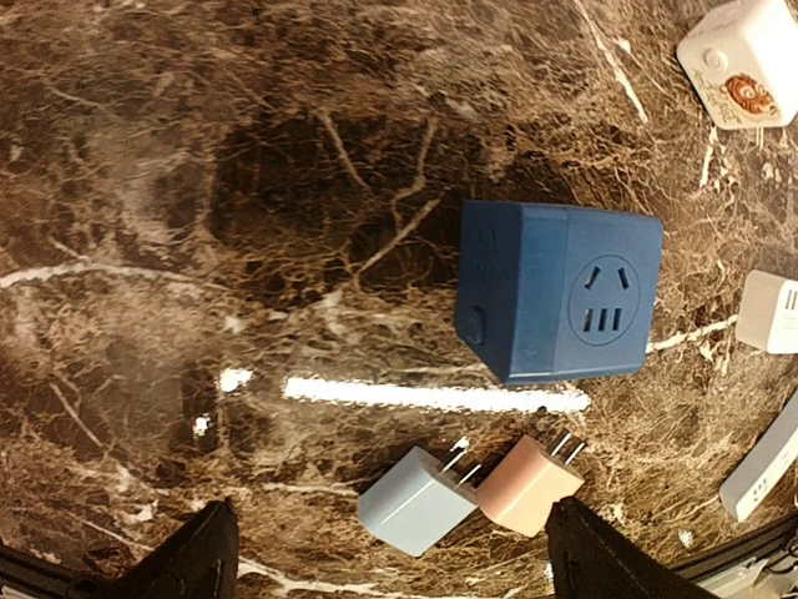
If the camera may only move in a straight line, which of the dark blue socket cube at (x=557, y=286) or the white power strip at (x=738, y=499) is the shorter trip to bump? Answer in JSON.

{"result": "the dark blue socket cube"}

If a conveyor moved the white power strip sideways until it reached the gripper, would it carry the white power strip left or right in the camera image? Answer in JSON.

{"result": "left"}

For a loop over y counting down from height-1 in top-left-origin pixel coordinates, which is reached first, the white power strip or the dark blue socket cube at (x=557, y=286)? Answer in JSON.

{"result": "the white power strip"}

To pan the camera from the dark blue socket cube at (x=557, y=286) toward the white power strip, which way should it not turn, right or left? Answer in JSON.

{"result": "left"}

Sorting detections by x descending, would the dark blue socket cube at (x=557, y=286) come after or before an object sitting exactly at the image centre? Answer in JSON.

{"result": "before"}

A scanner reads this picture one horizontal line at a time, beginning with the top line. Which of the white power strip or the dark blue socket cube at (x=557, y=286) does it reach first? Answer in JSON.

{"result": "the dark blue socket cube"}

